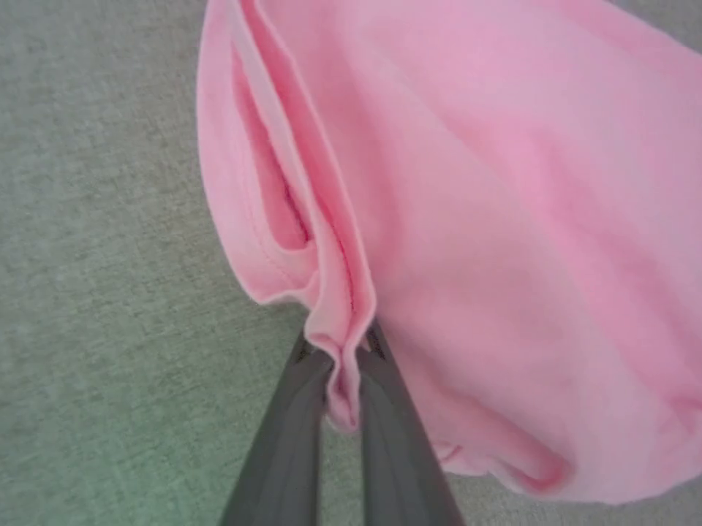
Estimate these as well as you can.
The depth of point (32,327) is 8.9 centimetres.
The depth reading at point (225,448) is 9.5 centimetres.
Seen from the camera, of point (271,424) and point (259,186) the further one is point (259,186).
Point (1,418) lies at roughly 8.5 centimetres from the camera.
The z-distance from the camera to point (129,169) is 9.9 centimetres.
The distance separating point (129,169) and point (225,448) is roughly 8.1 centimetres.
